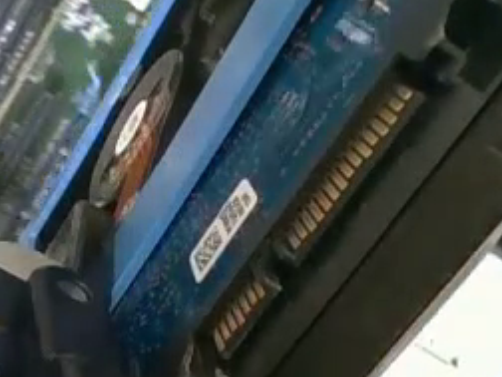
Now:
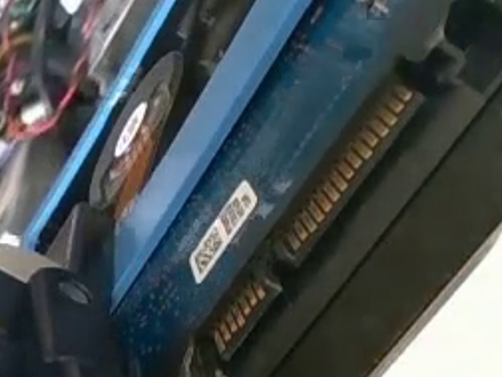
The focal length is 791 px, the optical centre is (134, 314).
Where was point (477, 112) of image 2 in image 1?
moved
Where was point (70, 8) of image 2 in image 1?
hidden
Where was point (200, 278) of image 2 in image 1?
moved
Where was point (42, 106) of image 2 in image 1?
hidden
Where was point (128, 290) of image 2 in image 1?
moved
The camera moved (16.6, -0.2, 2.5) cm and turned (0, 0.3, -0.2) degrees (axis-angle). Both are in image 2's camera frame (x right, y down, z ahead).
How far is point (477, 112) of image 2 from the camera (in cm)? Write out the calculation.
In image 1: it moved, so can't triangulate
Estimated depth ~ 8.7 cm
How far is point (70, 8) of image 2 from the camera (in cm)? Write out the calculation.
In image 1: hidden, so can't triangulate
Estimated depth ~ 32.4 cm
